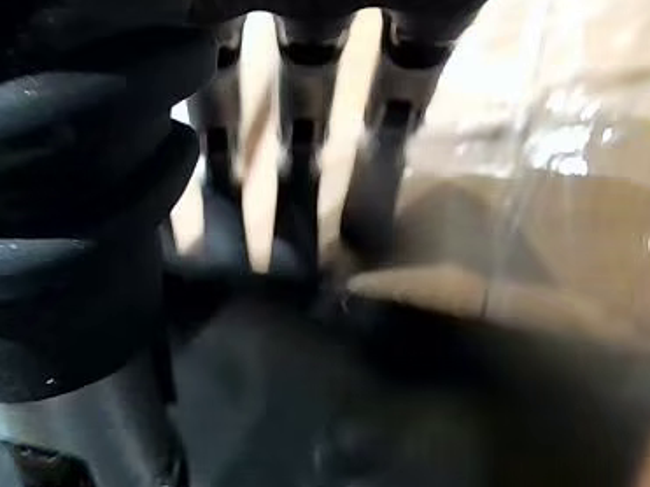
[INFO] the surface at x=556, y=421 depth from viewpoint: 163 millimetres
[INFO] the surface at x=603, y=340 depth from viewpoint: 168 millimetres
[INFO] the surface at x=512, y=263 depth from viewpoint: 184 millimetres
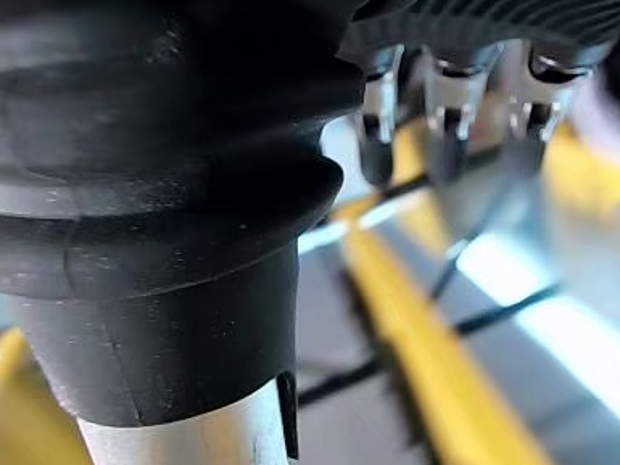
[INFO] the surface at x=335, y=190 depth from viewpoint: 73 millimetres
[INFO] the surface at x=382, y=105 depth from viewpoint: 163 millimetres
[INFO] the surface at x=501, y=20 depth from viewpoint: 91 millimetres
